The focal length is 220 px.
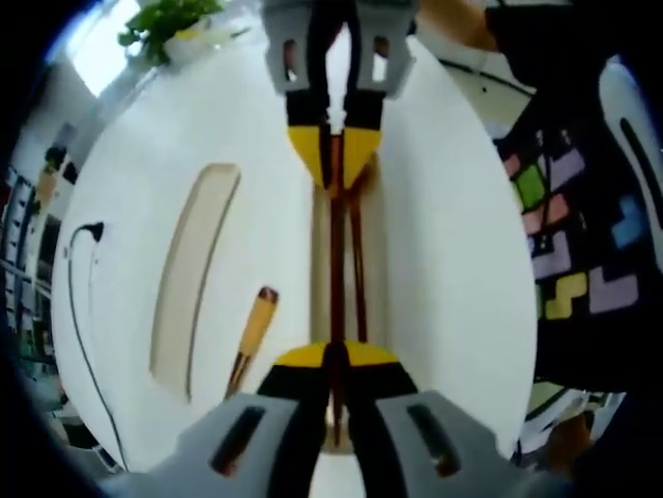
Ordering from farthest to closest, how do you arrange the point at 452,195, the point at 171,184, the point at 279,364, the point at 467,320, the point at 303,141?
the point at 171,184 → the point at 452,195 → the point at 467,320 → the point at 303,141 → the point at 279,364

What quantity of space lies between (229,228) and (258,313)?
0.263 feet

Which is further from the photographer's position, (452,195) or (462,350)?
(452,195)

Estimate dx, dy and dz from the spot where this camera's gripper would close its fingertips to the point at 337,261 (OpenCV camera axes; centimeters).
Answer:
(0.2, -4.0, 2.4)

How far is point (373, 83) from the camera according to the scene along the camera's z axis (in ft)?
0.292

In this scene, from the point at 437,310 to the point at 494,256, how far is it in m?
0.074

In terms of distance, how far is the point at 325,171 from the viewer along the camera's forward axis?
137 millimetres

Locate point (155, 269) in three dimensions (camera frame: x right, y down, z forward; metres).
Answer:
(-0.191, 0.024, 0.166)

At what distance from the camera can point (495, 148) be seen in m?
0.188

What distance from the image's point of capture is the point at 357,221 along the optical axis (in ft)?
0.536

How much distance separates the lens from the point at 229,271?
6.37 inches

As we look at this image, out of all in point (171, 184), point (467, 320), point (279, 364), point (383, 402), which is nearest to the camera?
point (383, 402)

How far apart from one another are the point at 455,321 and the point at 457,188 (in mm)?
117

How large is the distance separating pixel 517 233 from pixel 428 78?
0.843 feet

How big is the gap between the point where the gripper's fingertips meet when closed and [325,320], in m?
0.023

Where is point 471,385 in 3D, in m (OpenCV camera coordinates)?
(0.108, 0.112, 0.122)

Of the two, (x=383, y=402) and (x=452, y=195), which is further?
(x=452, y=195)

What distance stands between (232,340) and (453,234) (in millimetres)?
197

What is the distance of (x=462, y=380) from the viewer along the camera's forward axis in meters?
0.125

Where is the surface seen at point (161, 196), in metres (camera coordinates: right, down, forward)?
(-0.216, -0.061, 0.194)

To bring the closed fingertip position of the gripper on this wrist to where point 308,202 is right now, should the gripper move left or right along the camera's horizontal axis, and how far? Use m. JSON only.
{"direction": "left", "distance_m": 0.022}

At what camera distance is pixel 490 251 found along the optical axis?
154 mm

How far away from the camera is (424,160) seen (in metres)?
0.183

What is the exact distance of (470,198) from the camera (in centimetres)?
16.9

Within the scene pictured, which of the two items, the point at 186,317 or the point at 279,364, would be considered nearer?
the point at 279,364

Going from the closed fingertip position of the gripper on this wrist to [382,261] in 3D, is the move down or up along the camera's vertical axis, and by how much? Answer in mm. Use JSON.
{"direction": "up", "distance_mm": 39}

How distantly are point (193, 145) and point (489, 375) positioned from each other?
0.406 meters
